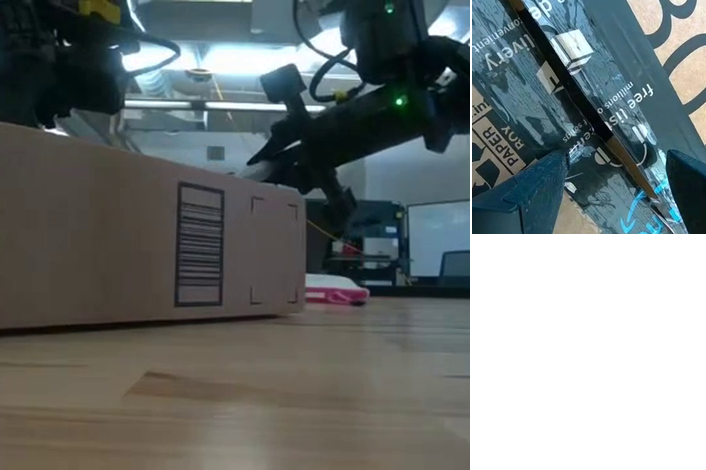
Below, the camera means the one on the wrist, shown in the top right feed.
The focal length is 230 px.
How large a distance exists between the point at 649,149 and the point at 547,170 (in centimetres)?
6.0

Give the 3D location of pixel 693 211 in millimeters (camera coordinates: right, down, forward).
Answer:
(35, 32, 77)

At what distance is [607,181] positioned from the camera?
120 mm

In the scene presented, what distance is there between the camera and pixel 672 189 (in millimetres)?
98

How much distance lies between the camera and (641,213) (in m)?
0.130

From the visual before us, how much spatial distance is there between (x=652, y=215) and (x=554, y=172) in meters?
0.080

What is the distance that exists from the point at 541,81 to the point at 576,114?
23mm

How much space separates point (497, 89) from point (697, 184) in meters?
0.082

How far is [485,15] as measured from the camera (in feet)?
0.294

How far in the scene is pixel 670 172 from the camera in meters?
0.092

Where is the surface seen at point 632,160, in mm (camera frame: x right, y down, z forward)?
(21, 22, 114)

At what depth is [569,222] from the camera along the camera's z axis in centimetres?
11.1

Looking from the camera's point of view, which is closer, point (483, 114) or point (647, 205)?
point (483, 114)

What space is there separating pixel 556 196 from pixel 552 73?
0.052m

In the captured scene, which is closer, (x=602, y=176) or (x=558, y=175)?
(x=558, y=175)

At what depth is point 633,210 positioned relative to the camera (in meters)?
0.128

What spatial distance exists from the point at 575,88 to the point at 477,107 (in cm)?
4.2

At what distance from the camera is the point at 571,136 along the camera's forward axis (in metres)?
0.109

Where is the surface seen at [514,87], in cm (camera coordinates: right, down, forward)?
(-3.1, -1.3, 9.6)

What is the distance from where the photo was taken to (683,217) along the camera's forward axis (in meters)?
0.087
